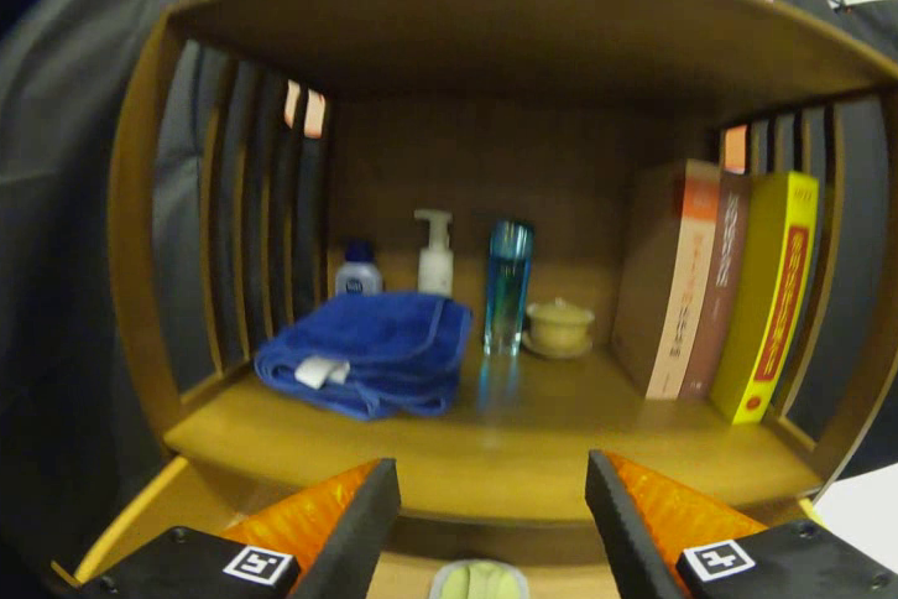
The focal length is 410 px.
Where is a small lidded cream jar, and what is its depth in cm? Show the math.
Position in the image: (559, 327)
Edge pixels: (527, 327), (592, 330)
Size in pixels = √((592 − 527)² + (330 − 327)²) = 65 px
Real size ≈ 7.8 cm
Distance from the camera = focal length × real size / size in pixels = 410 × 7.8 / 65 = 49.2 cm
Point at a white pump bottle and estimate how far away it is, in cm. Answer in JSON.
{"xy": [434, 254], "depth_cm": 50.4}
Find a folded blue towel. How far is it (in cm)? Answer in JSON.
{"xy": [367, 352], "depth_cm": 34.0}
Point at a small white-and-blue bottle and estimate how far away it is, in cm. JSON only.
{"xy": [359, 272], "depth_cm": 50.6}
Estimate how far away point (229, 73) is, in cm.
25.2
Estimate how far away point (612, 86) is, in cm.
37.5
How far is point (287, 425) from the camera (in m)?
0.29
